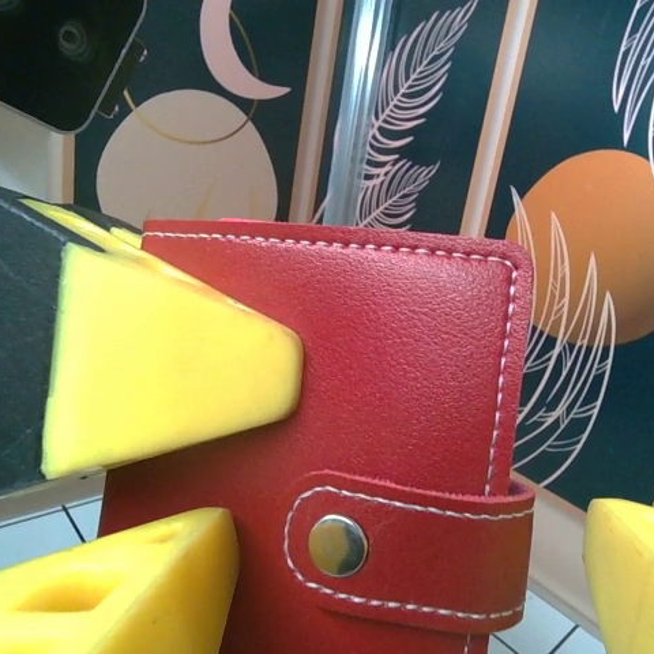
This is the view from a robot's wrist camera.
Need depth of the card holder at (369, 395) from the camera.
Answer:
Looks like 9.0 centimeters.
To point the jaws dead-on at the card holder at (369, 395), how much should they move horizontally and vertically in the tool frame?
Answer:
Slide 0.6 centimeters to the left and 2.3 centimeters up.
